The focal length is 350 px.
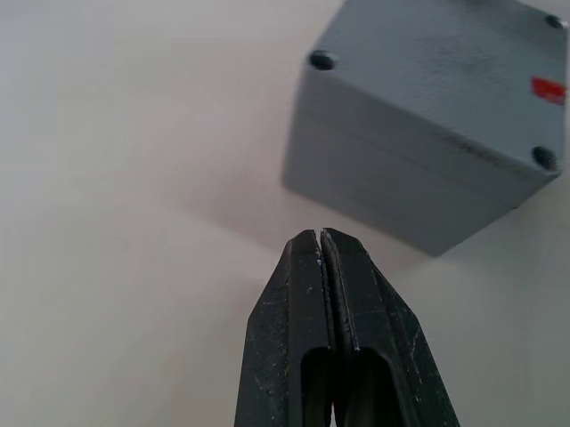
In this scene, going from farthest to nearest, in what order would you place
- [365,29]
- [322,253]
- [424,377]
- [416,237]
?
[416,237], [365,29], [322,253], [424,377]

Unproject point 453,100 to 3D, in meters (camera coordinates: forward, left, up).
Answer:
(0.093, -0.045, 0.030)

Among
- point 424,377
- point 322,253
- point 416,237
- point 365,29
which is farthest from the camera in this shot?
point 416,237

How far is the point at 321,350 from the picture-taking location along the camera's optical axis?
58 mm

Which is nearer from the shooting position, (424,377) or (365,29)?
(424,377)

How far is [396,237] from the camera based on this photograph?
0.429 ft

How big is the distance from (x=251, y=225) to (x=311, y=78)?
5.6cm

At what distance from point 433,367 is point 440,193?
61mm

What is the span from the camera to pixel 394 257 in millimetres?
128

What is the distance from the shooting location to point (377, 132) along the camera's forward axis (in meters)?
0.097

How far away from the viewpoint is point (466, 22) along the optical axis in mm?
113

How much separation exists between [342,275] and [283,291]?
0.012m

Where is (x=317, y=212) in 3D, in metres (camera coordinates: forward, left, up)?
(0.133, -0.012, 0.000)

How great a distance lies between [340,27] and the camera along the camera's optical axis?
10.1 cm

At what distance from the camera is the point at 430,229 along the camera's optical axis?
12.0 cm

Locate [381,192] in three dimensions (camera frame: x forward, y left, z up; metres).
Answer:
(0.115, -0.032, 0.007)

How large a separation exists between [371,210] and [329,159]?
0.027 m

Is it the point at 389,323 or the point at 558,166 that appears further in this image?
the point at 558,166

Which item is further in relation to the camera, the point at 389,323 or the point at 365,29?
the point at 365,29

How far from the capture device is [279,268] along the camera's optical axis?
0.078m

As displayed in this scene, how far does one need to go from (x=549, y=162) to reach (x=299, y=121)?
0.067 metres

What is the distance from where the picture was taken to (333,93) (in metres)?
0.093

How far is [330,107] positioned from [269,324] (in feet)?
0.202
